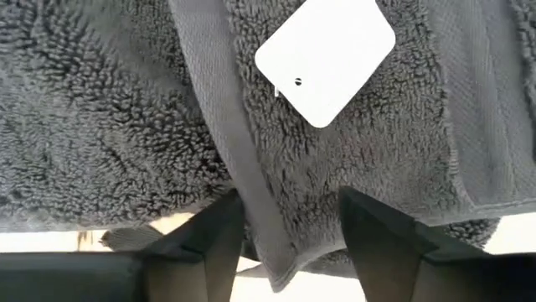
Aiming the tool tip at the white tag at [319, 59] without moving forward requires one centimetre to the right and five centimetres up.
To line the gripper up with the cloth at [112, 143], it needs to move eight centimetres to the left.
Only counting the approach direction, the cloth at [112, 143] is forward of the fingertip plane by two centimetres.
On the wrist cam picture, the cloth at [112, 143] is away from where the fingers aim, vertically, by two centimetres up.
